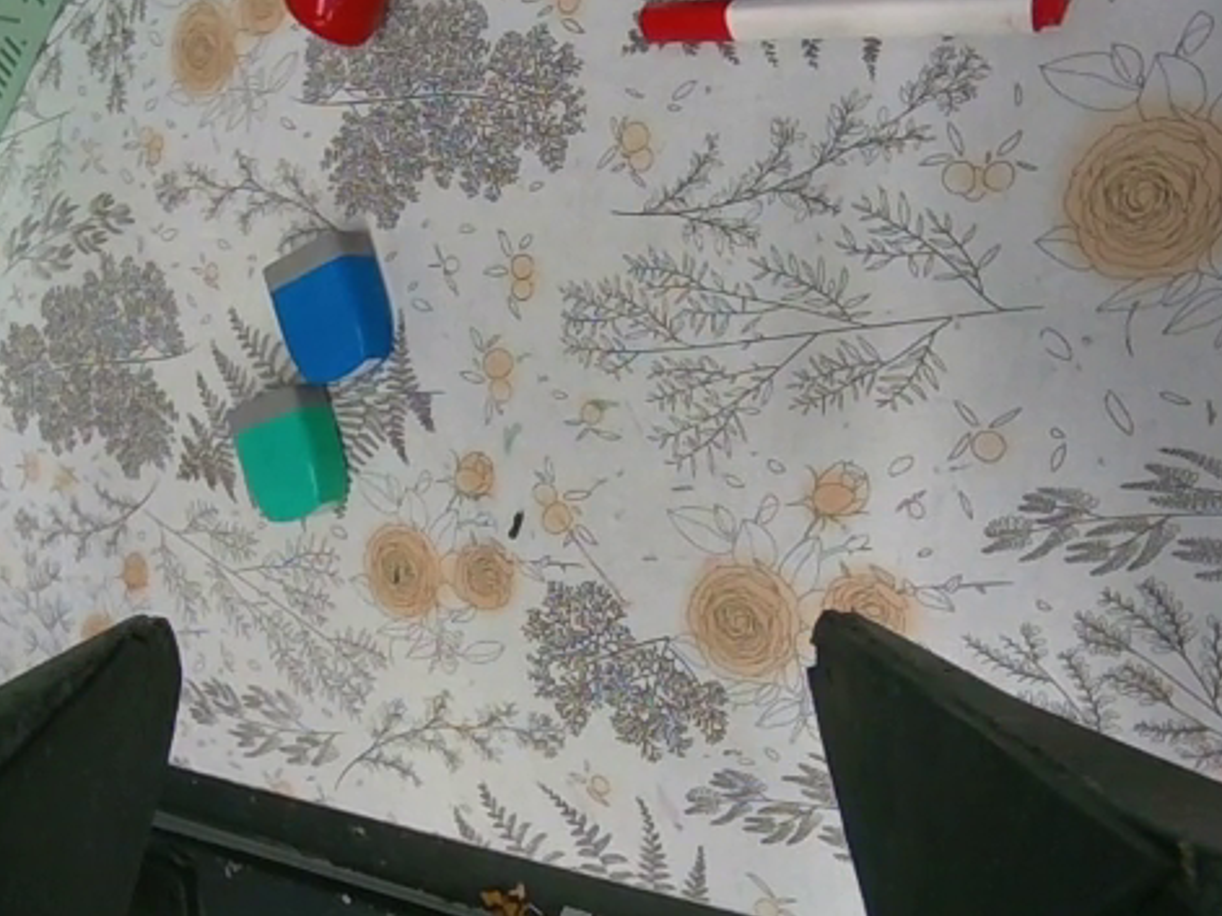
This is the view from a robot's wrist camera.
If a hook dragged the blue block at (323, 281) horizontally until it lined up with the picture's centre, would it move right or left? Return JSON.
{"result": "right"}
With a gradient filter shading the lower part of the frame, which of the blue block at (323, 281) or the green-and-grey block at (284, 432) receives heavier shading? Return JSON.
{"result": "the green-and-grey block"}
With col = 1 - int(2 * x / width), which index would the green-and-grey block at (284, 432) get, column 0 or column 1? Return JSON.
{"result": "column 1"}
After a vertical flip (top swapped with bottom), which half of the image would the green-and-grey block at (284, 432) be in, left or right? Return JSON.
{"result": "left"}
